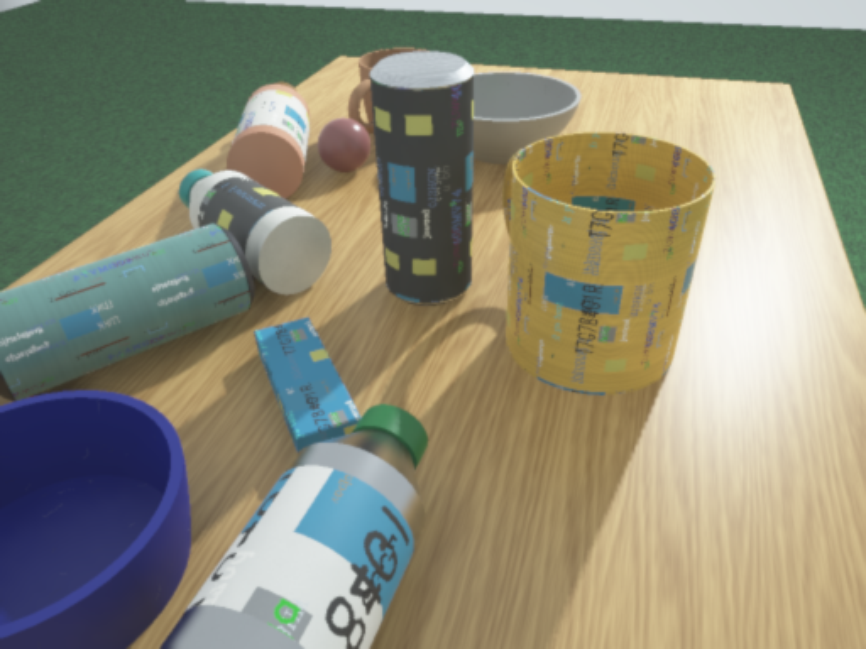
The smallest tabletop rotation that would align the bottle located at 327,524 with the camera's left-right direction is 69 degrees.
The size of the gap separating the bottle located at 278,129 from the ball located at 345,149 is 0.008 m.
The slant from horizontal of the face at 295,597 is 22 degrees.
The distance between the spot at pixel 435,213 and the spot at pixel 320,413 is 0.126 m.
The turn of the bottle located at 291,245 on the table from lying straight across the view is 48 degrees.
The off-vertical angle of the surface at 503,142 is 33 degrees.
